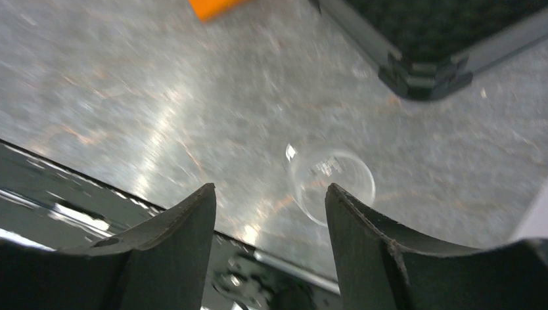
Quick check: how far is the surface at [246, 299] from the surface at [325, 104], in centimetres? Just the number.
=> 30.0
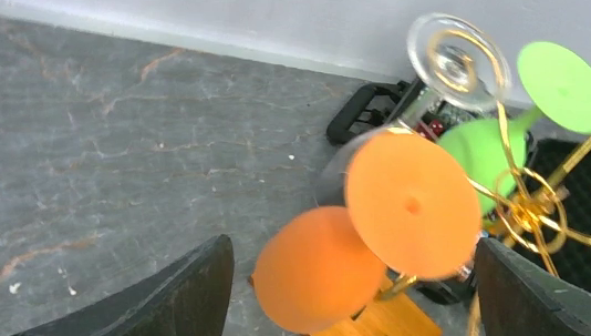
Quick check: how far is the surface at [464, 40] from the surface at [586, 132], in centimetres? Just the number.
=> 10.4
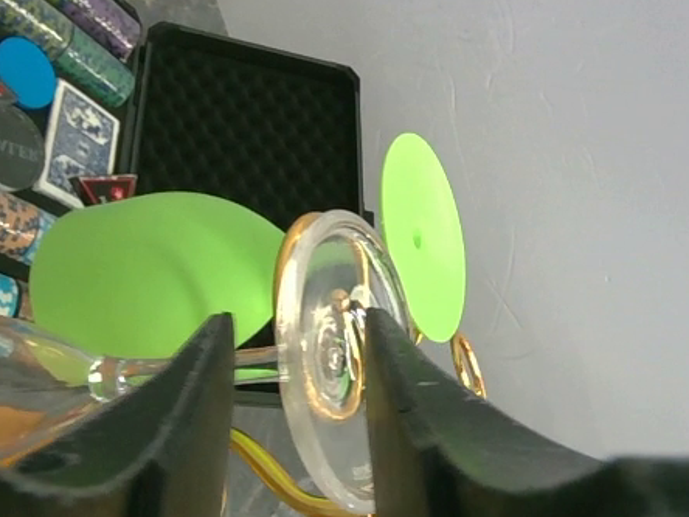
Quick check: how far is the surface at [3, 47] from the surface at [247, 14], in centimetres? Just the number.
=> 47.1
